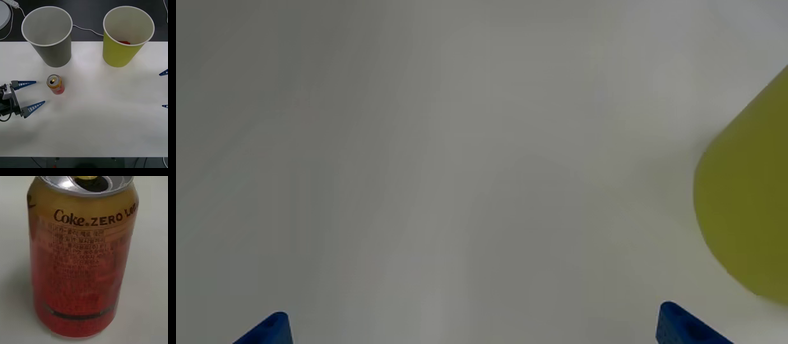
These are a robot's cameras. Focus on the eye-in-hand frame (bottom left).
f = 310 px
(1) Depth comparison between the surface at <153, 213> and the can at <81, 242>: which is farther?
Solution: the surface at <153, 213>
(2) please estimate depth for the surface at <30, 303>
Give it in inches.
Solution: 10.3 in
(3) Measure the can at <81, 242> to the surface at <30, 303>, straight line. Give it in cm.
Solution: 11.4 cm
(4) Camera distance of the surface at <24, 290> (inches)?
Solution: 10.7 in
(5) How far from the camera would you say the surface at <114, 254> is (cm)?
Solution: 18.2 cm
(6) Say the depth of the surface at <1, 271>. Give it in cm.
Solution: 28.6 cm
